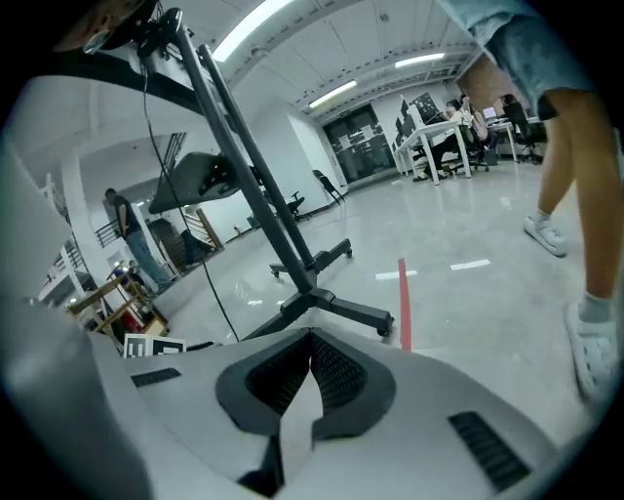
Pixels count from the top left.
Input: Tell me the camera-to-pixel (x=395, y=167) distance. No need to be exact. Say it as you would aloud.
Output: four hundred twenty-eight centimetres
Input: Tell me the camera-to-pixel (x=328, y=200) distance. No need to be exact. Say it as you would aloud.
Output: three hundred twenty-five centimetres
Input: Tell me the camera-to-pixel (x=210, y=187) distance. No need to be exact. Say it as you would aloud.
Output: thirty-five centimetres
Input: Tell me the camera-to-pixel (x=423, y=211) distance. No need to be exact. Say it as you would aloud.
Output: one hundred centimetres
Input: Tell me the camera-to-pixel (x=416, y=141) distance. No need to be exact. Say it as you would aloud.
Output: one hundred fifty-nine centimetres
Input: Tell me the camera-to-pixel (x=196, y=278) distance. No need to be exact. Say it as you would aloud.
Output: one hundred seventy-seven centimetres
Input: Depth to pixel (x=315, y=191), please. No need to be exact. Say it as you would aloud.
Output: three hundred eighteen centimetres
